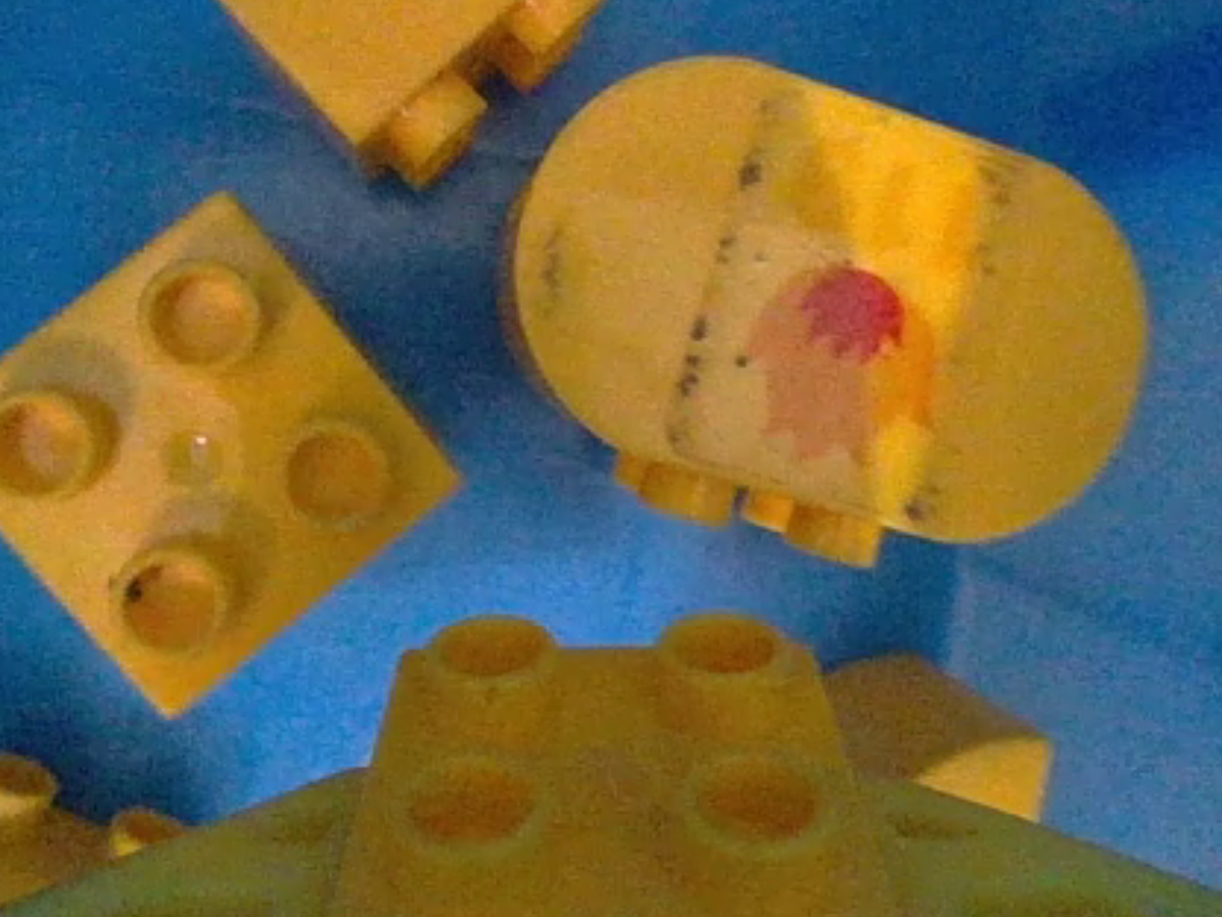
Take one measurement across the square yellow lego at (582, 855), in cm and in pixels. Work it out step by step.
Physical size ≈ 3.1 cm
Edges: (345, 855), (882, 855)
Size in pixels = 882 - 345 = 537 px
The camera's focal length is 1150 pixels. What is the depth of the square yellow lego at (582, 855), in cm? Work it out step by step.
Distance from the camera = focal length · physical size / size in pixels = 1150 · 3.1 / 537 = 6.6 cm
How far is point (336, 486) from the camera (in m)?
0.094
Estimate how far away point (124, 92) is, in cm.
12.7
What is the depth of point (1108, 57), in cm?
12.4
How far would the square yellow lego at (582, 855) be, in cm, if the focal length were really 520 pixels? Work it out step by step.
Distance from the camera = focal length · physical size / size in pixels = 520 · 3.1 / 537 = 3.0 cm
